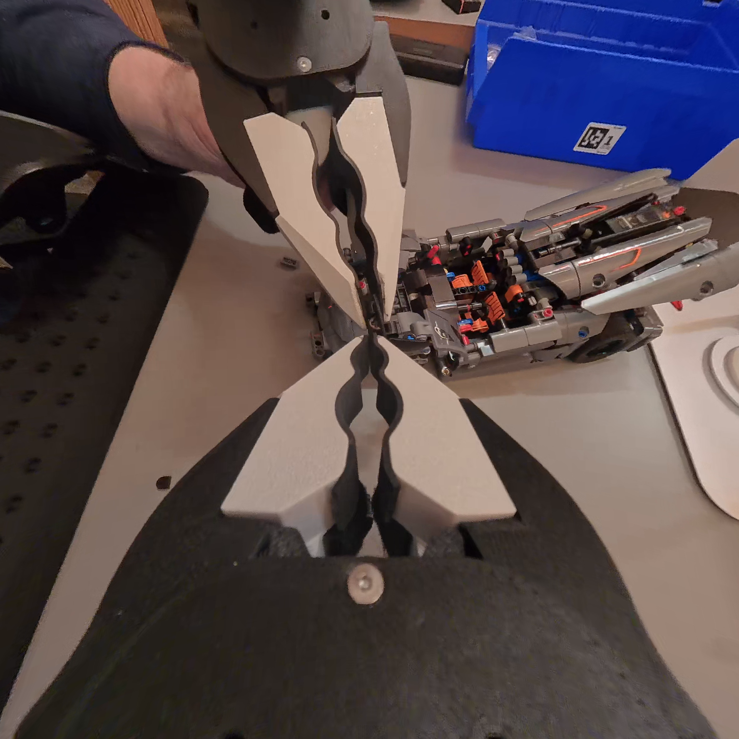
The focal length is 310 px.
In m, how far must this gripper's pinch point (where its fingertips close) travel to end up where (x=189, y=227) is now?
0.253

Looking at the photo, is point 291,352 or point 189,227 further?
point 189,227

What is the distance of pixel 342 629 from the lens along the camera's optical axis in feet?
0.146

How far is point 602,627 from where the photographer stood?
4.8 centimetres

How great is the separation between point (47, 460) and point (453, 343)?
0.266 m

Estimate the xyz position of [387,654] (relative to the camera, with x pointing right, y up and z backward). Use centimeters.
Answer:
(0.2, -3.9, -4.2)

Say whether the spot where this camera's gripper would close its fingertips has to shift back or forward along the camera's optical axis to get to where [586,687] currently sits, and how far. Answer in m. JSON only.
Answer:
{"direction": "back", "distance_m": 0.113}

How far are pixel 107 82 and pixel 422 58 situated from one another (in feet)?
1.359

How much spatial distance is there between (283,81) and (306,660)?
0.618ft

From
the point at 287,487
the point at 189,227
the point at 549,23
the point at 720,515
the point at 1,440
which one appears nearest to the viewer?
the point at 287,487

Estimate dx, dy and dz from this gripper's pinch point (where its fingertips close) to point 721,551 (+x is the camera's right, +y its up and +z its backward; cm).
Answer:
(23.7, -13.8, -5.7)

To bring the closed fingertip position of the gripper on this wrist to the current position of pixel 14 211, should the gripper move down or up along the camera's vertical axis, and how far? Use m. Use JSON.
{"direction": "up", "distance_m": 0.081}

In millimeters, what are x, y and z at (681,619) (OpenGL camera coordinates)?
(193, -155, -192)

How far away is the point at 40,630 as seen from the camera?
17.2 centimetres

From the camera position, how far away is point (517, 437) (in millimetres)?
235

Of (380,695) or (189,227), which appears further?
(189,227)

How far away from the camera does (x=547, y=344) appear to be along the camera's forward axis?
0.220 m

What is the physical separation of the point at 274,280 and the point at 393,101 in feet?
0.579

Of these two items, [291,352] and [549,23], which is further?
[549,23]

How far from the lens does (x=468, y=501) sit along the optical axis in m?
0.066

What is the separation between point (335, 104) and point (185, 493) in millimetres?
175

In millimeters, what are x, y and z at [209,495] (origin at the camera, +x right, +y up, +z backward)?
(-34, -27, -67)

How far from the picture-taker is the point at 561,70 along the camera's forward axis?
0.991ft

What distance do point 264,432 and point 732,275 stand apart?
11.51 inches

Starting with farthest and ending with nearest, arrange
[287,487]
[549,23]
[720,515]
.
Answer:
[549,23], [720,515], [287,487]

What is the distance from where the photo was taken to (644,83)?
0.301 meters

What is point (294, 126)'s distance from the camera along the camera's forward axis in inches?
5.35
